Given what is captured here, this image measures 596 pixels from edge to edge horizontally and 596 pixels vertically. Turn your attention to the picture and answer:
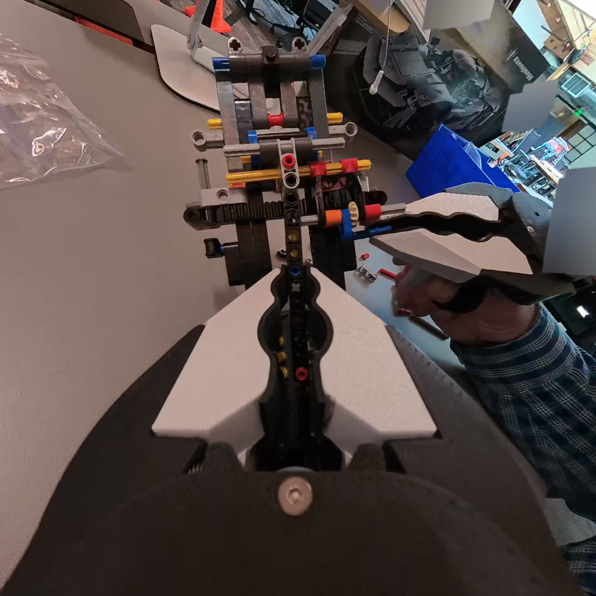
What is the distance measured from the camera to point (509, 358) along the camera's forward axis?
253 millimetres

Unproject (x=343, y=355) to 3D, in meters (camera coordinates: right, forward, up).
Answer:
(0.013, 0.082, -0.017)

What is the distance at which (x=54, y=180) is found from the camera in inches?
7.28

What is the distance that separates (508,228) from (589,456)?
235 millimetres

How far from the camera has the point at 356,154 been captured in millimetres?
512

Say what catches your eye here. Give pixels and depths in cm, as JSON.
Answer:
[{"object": "small blue pin", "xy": [381, 230], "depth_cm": 15.7}]

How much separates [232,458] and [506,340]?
0.862 feet

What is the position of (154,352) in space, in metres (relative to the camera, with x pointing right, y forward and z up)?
(-0.082, 0.161, -0.031)

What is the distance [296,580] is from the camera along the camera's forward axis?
40 millimetres

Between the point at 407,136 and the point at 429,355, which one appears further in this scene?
the point at 407,136

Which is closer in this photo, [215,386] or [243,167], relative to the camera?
[215,386]

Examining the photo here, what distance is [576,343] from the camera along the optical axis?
159.5cm

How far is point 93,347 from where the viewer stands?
0.15 meters

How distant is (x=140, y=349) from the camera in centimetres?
15.8

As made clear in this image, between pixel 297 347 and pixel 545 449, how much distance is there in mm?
310

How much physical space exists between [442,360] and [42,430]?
1.071 feet

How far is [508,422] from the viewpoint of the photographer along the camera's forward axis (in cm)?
28.9

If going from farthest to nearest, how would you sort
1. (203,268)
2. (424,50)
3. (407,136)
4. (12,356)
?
(407,136) → (424,50) → (203,268) → (12,356)
